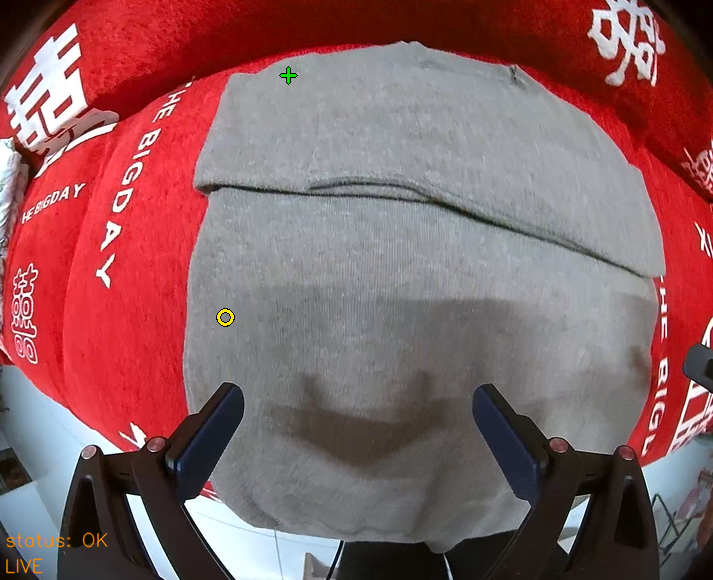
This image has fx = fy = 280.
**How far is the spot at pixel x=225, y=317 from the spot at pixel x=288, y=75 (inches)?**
10.2

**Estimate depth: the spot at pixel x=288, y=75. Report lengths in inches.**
9.0

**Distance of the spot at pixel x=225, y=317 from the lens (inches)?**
7.1

